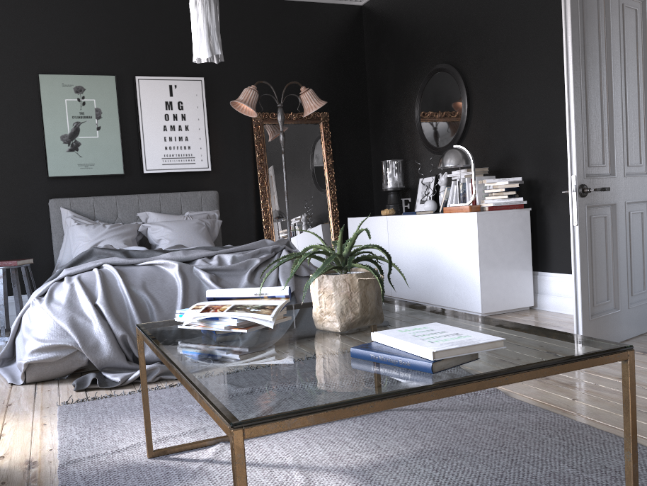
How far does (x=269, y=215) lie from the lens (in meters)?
7.40

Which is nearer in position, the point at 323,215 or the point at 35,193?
the point at 35,193

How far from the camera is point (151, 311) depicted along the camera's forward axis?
4224 mm

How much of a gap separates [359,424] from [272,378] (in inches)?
54.7

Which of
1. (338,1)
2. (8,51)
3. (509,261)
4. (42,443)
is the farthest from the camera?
(338,1)

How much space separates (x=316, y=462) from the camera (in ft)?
7.91

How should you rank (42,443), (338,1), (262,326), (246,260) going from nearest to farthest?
(262,326) → (42,443) → (246,260) → (338,1)

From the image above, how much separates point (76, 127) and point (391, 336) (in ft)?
19.1

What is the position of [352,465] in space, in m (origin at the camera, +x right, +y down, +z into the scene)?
(0.11, 0.84, 2.36)

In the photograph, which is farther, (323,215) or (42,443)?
(323,215)

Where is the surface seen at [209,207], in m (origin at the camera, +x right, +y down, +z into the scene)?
(-1.29, -0.40, 7.07)

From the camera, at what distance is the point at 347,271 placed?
215cm

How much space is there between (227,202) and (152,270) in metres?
2.92

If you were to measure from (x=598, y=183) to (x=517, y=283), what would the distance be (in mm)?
1637

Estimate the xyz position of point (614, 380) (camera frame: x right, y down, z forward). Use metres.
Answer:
(1.51, 0.71, 3.28)

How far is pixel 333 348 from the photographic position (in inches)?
72.8

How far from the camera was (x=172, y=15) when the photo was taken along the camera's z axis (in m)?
7.03

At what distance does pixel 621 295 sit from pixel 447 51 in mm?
3368

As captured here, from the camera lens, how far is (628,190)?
4134 millimetres

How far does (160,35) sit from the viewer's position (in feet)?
22.9

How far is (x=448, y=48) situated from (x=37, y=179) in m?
4.45

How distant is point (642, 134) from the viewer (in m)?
4.29

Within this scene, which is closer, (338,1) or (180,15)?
(180,15)
